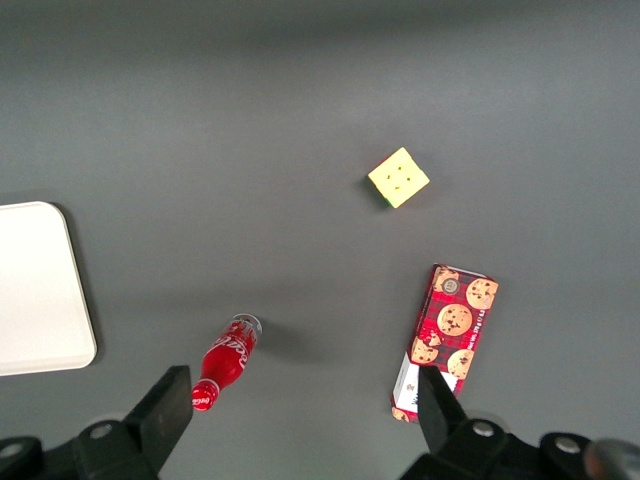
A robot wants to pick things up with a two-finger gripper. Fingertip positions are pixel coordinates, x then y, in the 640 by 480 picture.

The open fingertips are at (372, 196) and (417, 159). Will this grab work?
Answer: Yes

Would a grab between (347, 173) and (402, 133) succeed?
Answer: No

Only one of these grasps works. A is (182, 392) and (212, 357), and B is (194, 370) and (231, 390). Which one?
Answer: B

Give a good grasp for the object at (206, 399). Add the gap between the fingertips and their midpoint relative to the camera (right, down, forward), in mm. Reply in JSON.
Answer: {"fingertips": [[198, 371], [228, 392]], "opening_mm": 43, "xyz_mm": [-129, 164, 445]}

